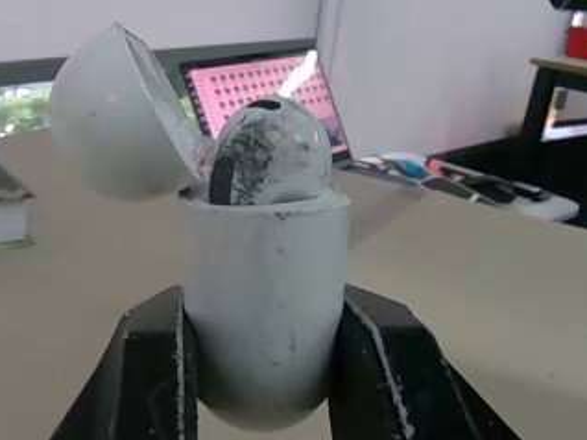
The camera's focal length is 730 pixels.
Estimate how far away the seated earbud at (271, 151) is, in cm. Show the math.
True span ≈ 1.3 cm
Opposite edges: (215, 151), (329, 151)
Span in the image = 329 − 215 = 114 px
Distance = focal length × true span / span in the image = 730 × 1.3 / 114 = 8.3 cm
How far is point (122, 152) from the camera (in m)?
0.084
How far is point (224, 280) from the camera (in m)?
0.081
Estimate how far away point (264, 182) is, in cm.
8.0
